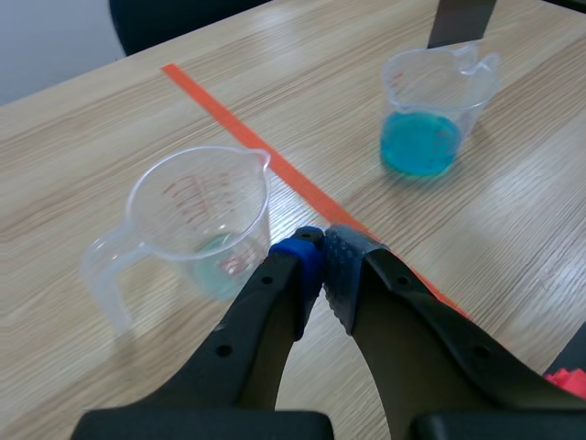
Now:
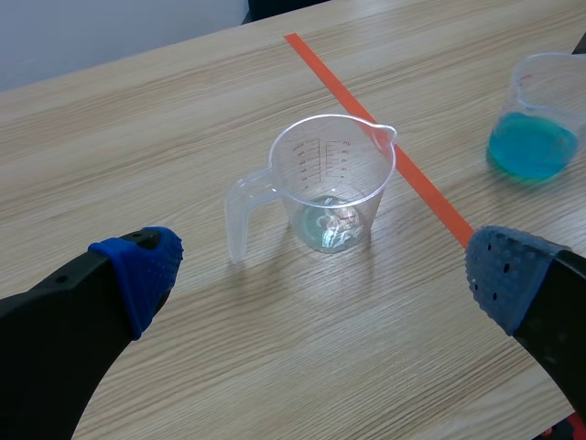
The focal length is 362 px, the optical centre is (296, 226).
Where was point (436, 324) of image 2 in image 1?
[356, 353]
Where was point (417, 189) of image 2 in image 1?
[316, 207]
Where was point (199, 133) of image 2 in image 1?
[71, 188]
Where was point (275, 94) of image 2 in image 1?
[155, 131]
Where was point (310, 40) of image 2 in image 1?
[189, 68]
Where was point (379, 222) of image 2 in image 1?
hidden
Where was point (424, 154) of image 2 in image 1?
[319, 168]
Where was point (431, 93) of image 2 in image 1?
[319, 105]
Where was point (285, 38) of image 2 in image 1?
[161, 70]
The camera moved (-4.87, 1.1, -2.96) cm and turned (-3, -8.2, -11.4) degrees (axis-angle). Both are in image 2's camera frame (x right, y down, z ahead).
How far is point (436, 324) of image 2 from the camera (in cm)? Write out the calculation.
Same point in image 1: (356, 353)
Lens distortion: small
Without the rotation = (356, 353) rotated by (3, 8.2, 11.4) degrees = (384, 350)
Shift in x = 384 - 436 = -52 px
Pixels from centre = 384 - 296 = 88 px
Depth = (focal length * move right - pixels from centre * move ahead) / shift = (362 * (-4.87) - 88 * (-2.96)) / (-52) = (-1762.94 - (-260.48)) / (-52) = -1502.46 / (-52) = 28.9 cm
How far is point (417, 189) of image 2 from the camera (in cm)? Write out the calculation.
Same point in image 1: (316, 207)
Lens distortion: small
Without the rotation = (316, 207) rotated by (3, 8.2, 11.4) degrees = (374, 197)
Shift in x = 374 - 417 = -43 px
Pixels from centre = 374 - 296 = 78 px
Depth = (focal length * move right - pixels from centre * move ahead) / shift = (362 * (-4.87) - 78 * (-2.96)) / (-43) = (-1762.94 - (-230.88)) / (-43) = -1532.06 / (-43) = 35.6 cm
